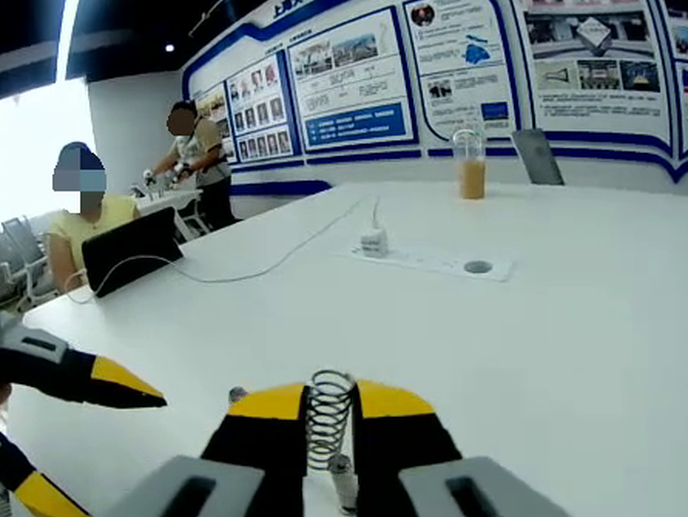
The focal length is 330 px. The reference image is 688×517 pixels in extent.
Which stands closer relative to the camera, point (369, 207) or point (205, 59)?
point (369, 207)

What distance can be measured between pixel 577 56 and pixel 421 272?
1892 mm

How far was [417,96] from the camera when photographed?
2051 mm

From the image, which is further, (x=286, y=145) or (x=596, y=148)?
(x=286, y=145)

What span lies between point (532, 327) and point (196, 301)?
1.463 ft

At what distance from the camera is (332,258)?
0.54 metres

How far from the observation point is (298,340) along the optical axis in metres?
0.34

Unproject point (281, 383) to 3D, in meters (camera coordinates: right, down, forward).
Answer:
(-0.055, 0.114, 0.275)

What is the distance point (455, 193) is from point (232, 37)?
138.13 inches

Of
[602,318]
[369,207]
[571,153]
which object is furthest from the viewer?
[571,153]

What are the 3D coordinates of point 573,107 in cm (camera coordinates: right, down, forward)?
(137.9, -85.6, 141.6)

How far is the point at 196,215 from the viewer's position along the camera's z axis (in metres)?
2.28

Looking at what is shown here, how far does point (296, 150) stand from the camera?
302.7 cm

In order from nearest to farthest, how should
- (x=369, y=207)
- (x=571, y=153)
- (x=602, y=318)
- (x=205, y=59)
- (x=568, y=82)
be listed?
1. (x=602, y=318)
2. (x=369, y=207)
3. (x=568, y=82)
4. (x=571, y=153)
5. (x=205, y=59)

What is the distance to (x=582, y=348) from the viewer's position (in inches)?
9.19

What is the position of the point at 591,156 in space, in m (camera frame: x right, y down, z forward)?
(1.510, -0.571, 1.469)

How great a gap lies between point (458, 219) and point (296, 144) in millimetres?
2660

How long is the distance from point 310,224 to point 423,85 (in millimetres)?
1770

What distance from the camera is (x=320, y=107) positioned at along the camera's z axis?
103.37 inches

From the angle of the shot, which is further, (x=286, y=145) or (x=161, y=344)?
(x=286, y=145)

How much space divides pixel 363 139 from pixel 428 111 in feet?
2.07

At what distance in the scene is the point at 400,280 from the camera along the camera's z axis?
0.43m

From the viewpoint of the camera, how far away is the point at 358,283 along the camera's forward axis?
444 millimetres
